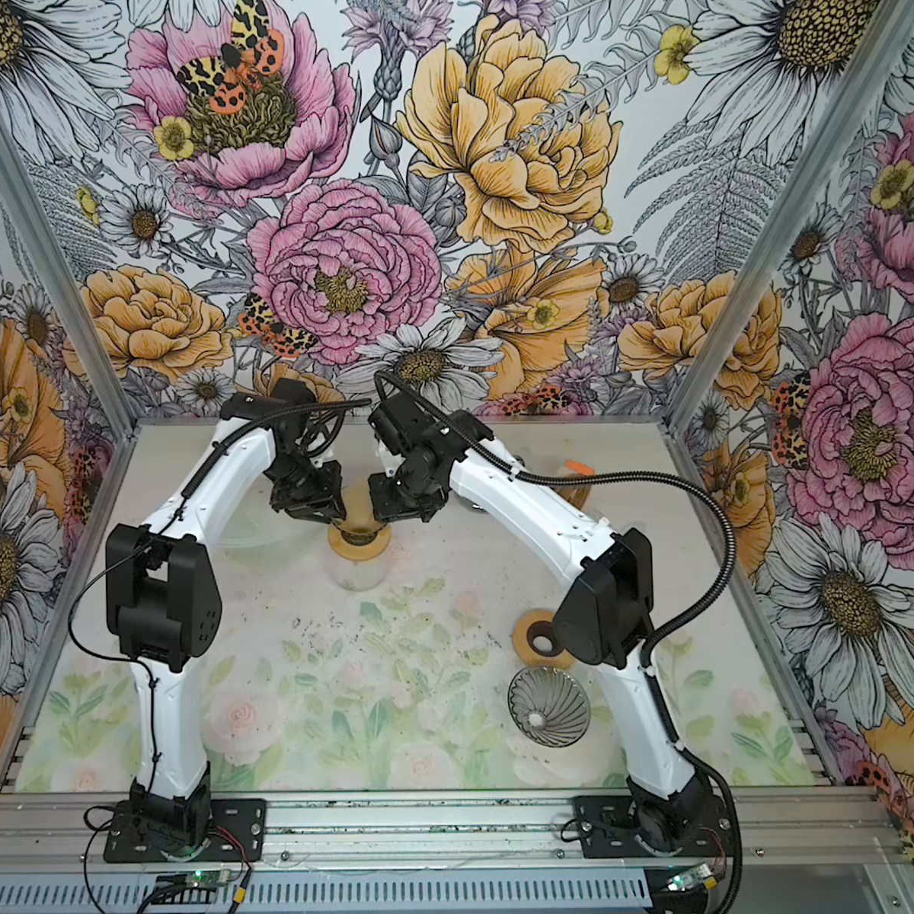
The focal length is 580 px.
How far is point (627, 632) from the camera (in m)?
0.590
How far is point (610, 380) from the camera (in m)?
1.222
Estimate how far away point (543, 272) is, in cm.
103.4
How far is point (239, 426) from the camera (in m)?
0.654
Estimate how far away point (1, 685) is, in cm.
86.8
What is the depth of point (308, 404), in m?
0.796
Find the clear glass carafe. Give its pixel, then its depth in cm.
(356, 576), 100.5 cm
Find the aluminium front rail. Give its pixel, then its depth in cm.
(851, 828), 76.5 cm
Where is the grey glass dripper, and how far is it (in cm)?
(548, 703), 82.9 cm
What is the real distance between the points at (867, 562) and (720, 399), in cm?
44.0
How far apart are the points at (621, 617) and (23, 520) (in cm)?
89.0
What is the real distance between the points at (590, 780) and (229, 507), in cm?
62.0
